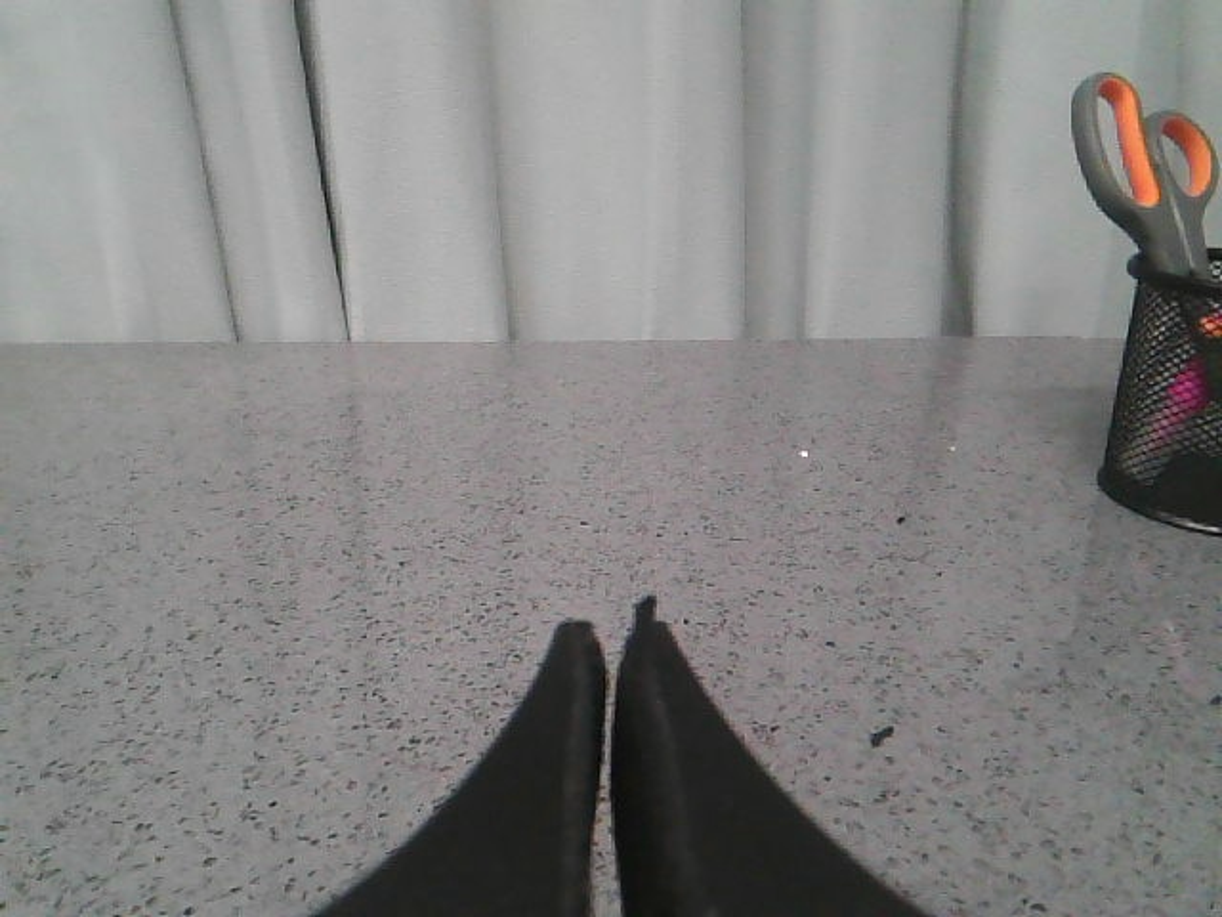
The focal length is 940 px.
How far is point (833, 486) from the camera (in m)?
0.405
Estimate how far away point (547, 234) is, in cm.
62.2
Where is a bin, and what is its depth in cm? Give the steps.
Location: (1169, 392)
Opposite edges: (1159, 272), (1159, 520)
Size in the image = 520 - 272 = 248 px
Physical size ≈ 9.6 cm
Distance = focal length * physical size / size in the image = 940 * 9.6 / 248 = 36.4 cm
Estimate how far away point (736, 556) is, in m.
0.347
